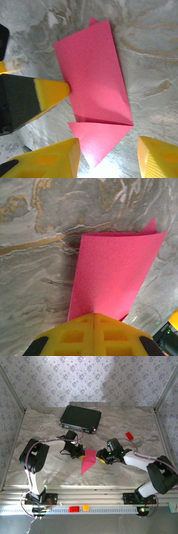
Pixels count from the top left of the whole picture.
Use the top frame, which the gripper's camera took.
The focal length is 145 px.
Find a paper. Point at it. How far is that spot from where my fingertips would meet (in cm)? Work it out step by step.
Where the fingertips would meet: pixel (108, 144), depth ≈ 9.3 cm
Paper: pixel (95, 85), depth ≈ 15.1 cm
Forward = object depth − fingertip depth = 15.1 − 9.3 = 5.8 cm
Right of the fingertips ≈ -1.3 cm
Down from the fingertips ≈ -3.9 cm
Total distance = √(forward² + right² + down²) = √(5.8² + (-1.3)² + (-3.9)²) = 7.1 cm
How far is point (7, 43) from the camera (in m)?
0.18
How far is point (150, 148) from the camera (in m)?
0.07
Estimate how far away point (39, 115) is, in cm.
16.3
